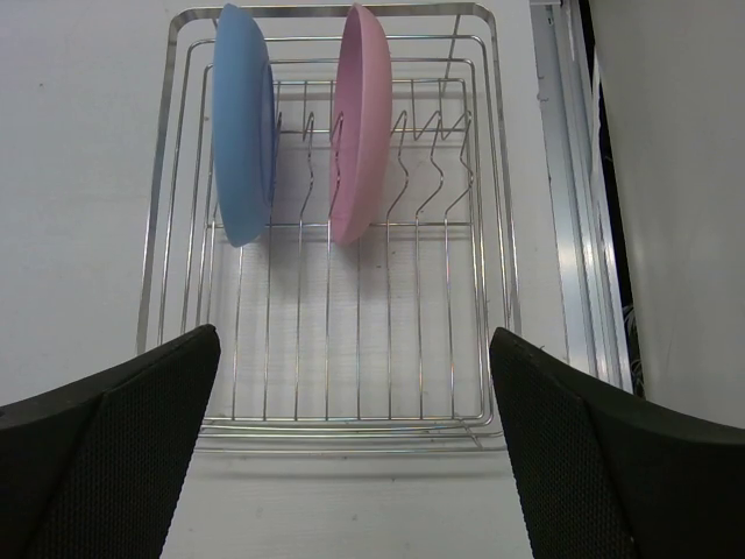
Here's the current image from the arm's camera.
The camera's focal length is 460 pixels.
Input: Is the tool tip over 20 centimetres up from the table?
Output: yes
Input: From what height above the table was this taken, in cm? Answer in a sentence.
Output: The lens's height over the table is 47.0 centimetres.
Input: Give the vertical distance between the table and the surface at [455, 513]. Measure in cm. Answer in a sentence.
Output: Measured up from the table, the surface at [455, 513] is at 0.0 centimetres.
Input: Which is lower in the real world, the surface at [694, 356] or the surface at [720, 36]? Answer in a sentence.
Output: The one that's lower is the surface at [694, 356].
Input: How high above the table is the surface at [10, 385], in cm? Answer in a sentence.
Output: Relative to the table, the height of the surface at [10, 385] is 0.0 centimetres.
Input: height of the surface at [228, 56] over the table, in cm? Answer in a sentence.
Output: Relative to the table, the height of the surface at [228, 56] is 19.7 centimetres.
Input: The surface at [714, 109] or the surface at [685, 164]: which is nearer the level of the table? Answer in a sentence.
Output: Of the surface at [714, 109] and the surface at [685, 164], the surface at [685, 164] is lower.
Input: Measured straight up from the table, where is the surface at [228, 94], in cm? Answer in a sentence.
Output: The surface at [228, 94] is 19.6 centimetres above the table.
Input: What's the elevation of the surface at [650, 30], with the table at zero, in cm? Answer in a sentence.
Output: Relative to the table, the height of the surface at [650, 30] is 5.9 centimetres.
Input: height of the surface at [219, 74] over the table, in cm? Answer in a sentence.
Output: Relative to the table, the height of the surface at [219, 74] is 19.9 centimetres.
